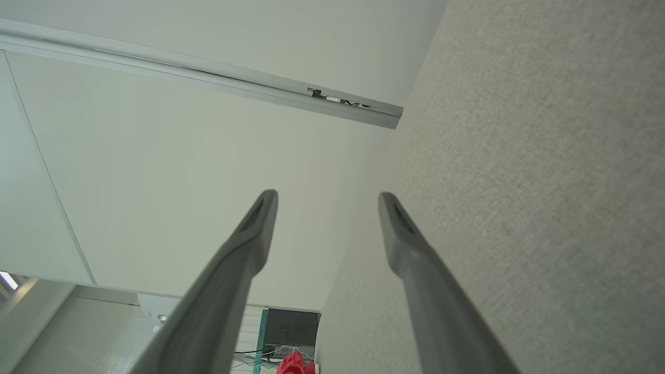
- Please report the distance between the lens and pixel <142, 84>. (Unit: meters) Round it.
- Roughly 0.62 meters from the viewpoint.
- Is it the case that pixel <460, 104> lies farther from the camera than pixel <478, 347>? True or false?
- true
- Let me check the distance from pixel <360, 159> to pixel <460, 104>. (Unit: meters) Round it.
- roughly 0.51 meters
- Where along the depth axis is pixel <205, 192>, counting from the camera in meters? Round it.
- Maybe 0.80 meters.
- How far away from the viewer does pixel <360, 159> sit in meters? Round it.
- Close to 0.74 meters.
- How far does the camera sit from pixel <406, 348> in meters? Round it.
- I'd estimate 0.25 meters.
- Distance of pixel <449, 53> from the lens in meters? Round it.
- Roughly 0.27 meters.
